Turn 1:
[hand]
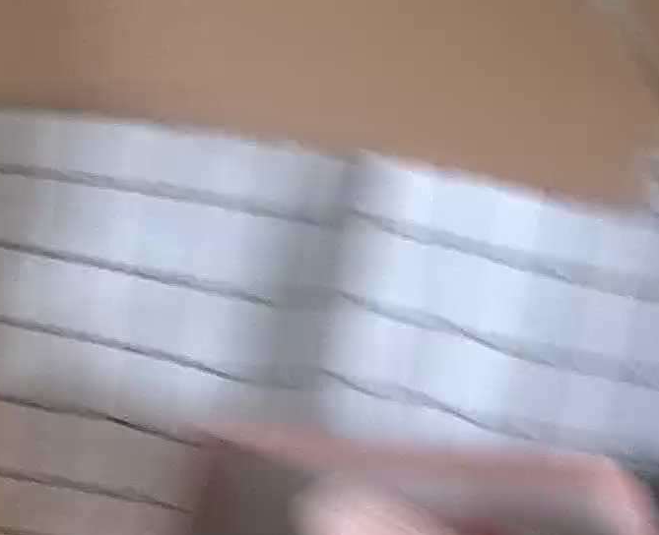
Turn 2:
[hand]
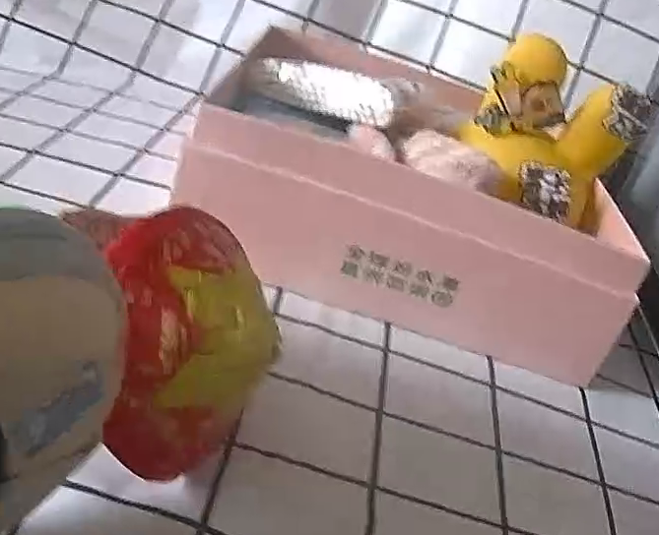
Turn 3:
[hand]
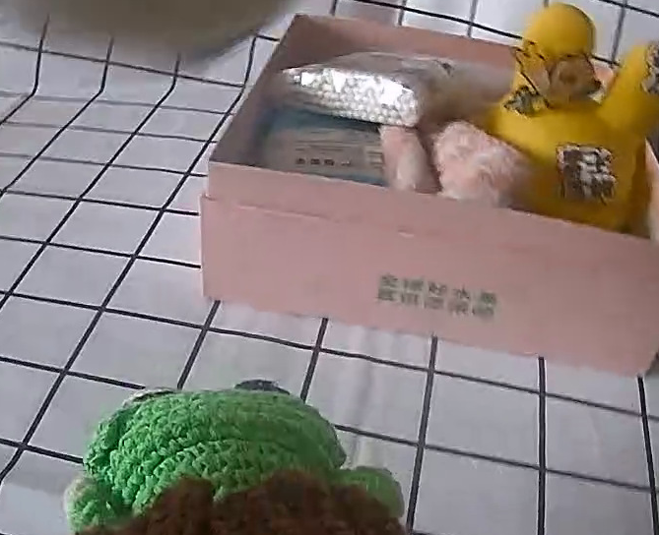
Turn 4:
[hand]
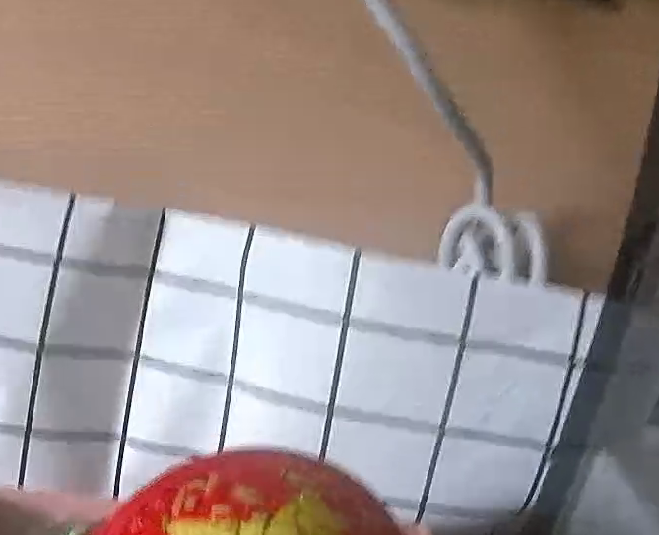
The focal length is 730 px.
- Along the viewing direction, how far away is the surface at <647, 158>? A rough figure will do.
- That's 254 millimetres.
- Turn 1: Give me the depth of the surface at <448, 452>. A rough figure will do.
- Approximately 298 millimetres.
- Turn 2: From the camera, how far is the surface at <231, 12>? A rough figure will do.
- About 470 millimetres from the camera.
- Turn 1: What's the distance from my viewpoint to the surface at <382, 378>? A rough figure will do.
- It's roughly 350 millimetres from the lens.
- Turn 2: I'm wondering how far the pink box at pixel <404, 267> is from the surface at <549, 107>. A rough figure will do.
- Approximately 125 millimetres.
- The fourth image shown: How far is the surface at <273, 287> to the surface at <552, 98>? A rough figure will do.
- Close to 150 millimetres.
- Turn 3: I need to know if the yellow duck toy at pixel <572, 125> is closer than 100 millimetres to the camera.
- Nope.
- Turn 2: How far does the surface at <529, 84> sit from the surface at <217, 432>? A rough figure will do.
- 235 millimetres
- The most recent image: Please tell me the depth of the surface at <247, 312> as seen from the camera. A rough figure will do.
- I'd say 300 millimetres.
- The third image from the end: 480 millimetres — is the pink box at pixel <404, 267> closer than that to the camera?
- Yep.
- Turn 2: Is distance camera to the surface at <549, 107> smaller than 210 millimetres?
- Nope.
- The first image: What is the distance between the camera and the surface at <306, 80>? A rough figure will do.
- The depth is 325 millimetres.
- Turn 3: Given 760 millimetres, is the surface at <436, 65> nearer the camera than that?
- Yep.
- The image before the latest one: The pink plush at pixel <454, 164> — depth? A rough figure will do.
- It's 300 millimetres away.
